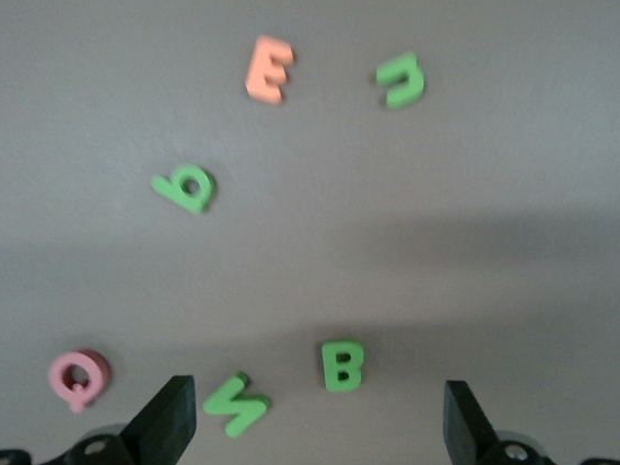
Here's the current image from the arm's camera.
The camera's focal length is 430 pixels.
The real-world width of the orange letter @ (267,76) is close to 21 millimetres.
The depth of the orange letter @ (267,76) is 241 millimetres.
